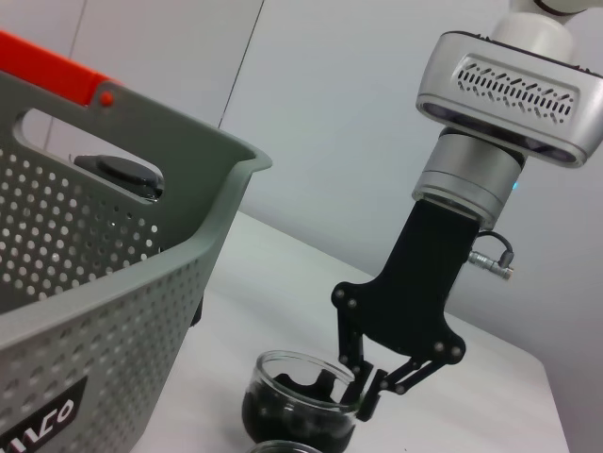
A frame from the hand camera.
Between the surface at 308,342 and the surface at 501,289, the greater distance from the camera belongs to the surface at 501,289.
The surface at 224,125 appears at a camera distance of 93.6 cm.
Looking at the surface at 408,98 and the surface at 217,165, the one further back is the surface at 408,98.
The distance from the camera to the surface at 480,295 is 87.8 cm.
